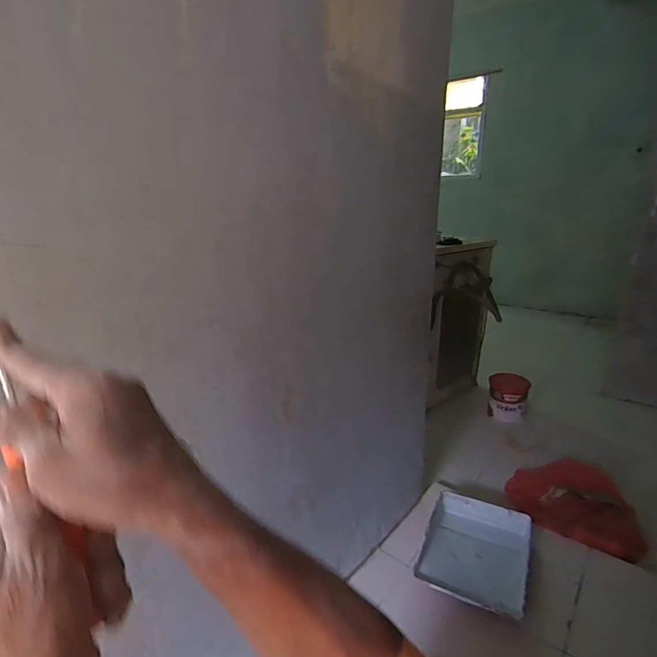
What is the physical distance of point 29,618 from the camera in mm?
206

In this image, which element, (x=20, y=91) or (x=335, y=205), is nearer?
(x=20, y=91)

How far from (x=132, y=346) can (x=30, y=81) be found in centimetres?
30.7

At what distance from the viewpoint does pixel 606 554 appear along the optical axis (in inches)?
51.07

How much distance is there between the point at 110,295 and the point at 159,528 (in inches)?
14.76

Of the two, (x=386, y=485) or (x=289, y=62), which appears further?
(x=386, y=485)

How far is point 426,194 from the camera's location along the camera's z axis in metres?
1.16

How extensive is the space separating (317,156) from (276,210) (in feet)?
0.51

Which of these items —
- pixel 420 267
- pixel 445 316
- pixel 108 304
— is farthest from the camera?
pixel 445 316

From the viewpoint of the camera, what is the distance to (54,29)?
42.8cm

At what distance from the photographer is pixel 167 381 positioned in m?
0.62

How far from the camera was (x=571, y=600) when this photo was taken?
1.16m

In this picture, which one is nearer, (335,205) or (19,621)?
(19,621)

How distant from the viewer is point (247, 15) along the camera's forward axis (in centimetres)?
61.9

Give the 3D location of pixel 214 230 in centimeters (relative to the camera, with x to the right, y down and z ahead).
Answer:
(-17.2, -14.7, 63.8)

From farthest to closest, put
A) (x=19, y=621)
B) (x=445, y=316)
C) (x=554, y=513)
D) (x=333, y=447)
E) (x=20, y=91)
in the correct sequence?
(x=445, y=316) > (x=554, y=513) > (x=333, y=447) > (x=20, y=91) > (x=19, y=621)

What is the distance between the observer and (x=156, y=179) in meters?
0.55

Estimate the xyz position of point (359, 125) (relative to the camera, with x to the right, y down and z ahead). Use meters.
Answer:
(0.064, -0.418, 0.867)

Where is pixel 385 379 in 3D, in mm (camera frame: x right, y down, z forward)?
(158, 142, 1168)

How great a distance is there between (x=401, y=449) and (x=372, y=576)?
0.36 metres

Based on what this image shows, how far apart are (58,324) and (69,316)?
0.01m

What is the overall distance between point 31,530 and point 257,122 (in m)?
0.61

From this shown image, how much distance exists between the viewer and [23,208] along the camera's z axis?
0.44m
